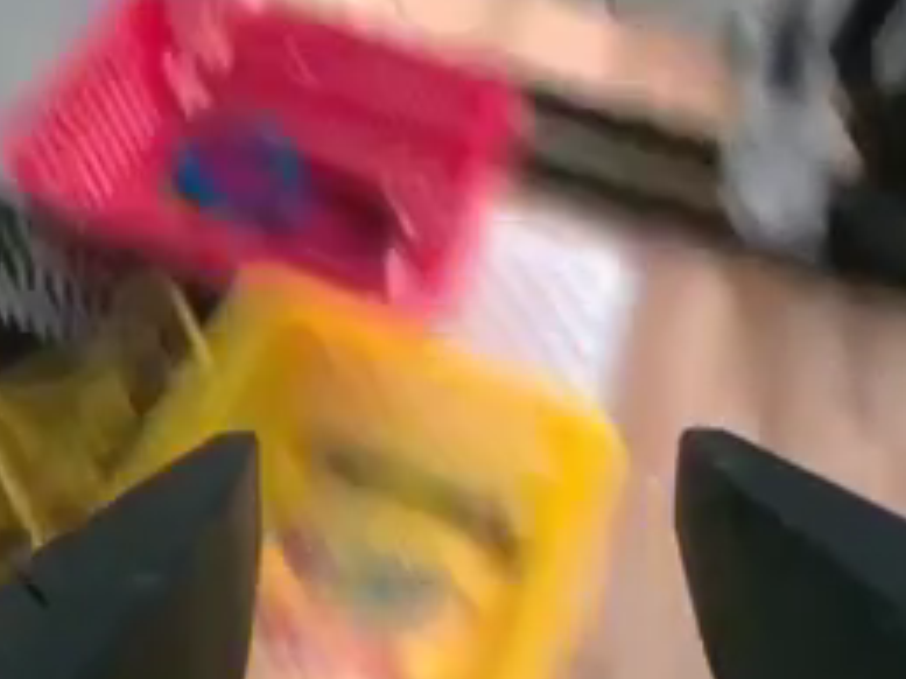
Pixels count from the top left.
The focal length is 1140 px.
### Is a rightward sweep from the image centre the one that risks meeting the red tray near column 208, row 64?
no

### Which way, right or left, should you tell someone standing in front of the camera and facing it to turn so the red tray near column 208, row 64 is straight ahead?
right

